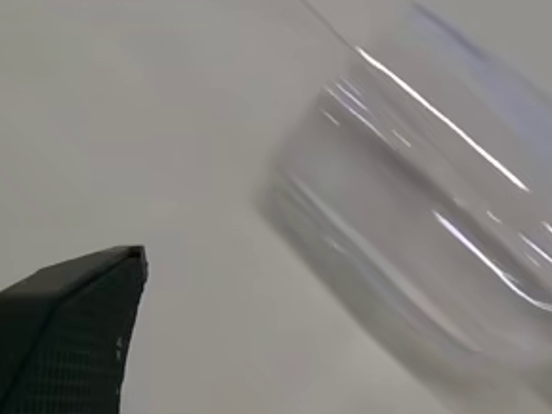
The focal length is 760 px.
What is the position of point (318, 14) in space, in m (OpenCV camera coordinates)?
(0.018, -0.083, 0.321)

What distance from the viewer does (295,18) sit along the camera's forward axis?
313 mm

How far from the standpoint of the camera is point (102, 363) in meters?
0.087

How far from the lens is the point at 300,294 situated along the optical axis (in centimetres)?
23.1

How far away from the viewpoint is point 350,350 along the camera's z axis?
0.227m

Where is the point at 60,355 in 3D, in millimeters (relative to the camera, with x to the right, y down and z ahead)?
(-21, 14, 74)

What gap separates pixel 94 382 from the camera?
8.4cm

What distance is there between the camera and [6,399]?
64 mm

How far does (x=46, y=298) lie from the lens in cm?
7.6

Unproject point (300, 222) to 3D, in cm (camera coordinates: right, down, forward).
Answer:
(0.8, 0.5, 24.7)

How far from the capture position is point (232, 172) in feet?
0.815

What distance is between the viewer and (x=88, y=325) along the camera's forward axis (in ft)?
0.271
